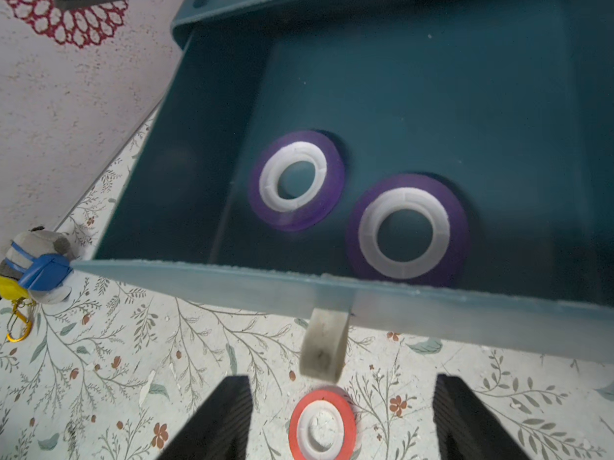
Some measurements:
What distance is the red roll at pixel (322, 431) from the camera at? 277 mm
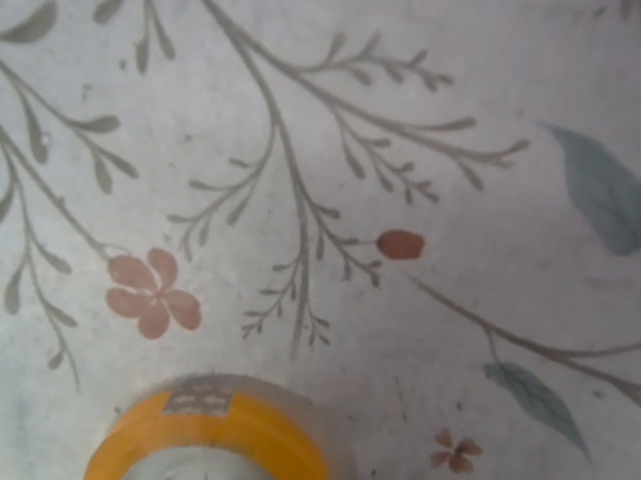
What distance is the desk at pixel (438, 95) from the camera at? 77 mm
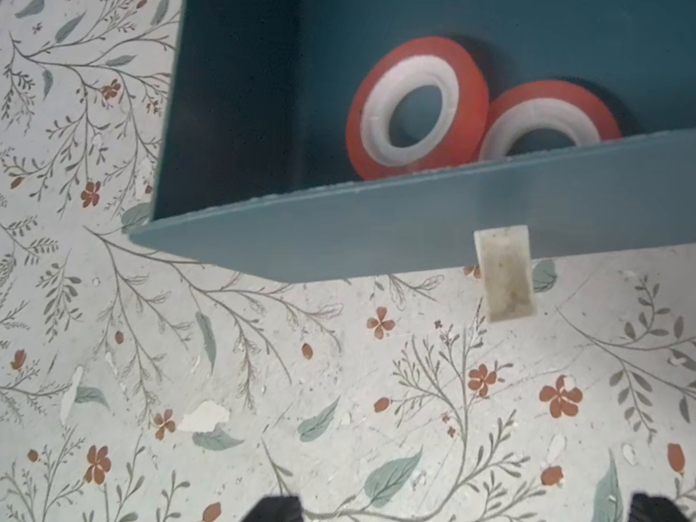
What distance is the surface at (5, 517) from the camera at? 359 mm
